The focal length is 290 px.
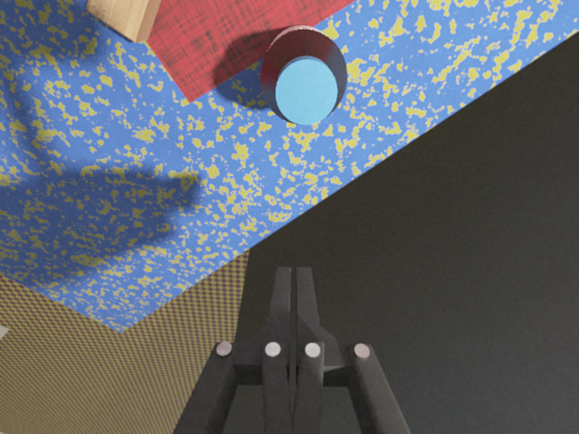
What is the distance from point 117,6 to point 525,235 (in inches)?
18.96

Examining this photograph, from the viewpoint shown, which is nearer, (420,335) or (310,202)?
(310,202)

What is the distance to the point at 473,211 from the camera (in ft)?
1.450

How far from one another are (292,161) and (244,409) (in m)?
0.442

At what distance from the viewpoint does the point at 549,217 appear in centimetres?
36.4

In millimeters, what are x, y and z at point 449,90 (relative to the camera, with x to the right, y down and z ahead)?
(132, -104, 235)

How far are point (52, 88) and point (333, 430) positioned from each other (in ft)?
1.562

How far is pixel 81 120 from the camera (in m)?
0.249

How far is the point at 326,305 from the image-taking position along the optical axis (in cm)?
51.6

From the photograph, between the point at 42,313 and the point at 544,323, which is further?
the point at 42,313

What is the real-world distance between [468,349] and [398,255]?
0.579 feet

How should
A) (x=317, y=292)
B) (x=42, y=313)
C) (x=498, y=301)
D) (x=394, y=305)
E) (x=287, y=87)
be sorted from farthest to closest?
(x=42, y=313)
(x=317, y=292)
(x=394, y=305)
(x=498, y=301)
(x=287, y=87)

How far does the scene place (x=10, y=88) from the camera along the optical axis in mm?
233

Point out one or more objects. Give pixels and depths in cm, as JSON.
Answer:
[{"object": "bottle", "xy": [303, 75], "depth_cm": 13.4}]

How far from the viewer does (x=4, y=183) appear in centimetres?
28.5

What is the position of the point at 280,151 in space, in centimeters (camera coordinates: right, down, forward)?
(-0.9, -6.1, 26.6)

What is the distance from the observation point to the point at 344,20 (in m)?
0.207

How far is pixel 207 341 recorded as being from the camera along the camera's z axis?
1.890 metres
